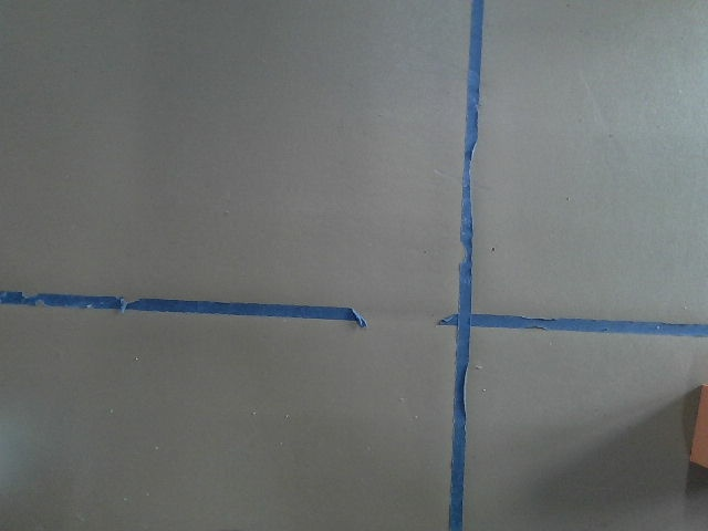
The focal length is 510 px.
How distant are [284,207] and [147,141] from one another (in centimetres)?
12.2

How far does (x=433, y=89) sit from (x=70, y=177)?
29.9 centimetres

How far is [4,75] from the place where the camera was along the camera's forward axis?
412mm

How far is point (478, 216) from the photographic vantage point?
40.9cm

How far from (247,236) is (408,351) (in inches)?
6.15

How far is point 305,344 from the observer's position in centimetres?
40.0

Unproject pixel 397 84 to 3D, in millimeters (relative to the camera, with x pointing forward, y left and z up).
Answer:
(416, -34, 146)

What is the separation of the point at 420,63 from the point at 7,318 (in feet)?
1.264

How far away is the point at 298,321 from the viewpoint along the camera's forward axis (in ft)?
1.315

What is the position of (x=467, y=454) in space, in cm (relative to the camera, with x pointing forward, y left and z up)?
(39.5, -8.6, -14.7)

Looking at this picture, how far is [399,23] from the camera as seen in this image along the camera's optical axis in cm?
41.9

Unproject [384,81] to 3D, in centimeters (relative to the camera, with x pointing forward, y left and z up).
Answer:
(41.6, -2.4, 14.8)

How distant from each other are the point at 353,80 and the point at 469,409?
278 millimetres

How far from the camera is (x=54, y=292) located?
1.312ft

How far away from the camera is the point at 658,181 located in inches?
16.29

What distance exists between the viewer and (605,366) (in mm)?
402

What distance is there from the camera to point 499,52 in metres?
0.419

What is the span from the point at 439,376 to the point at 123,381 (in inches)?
9.66
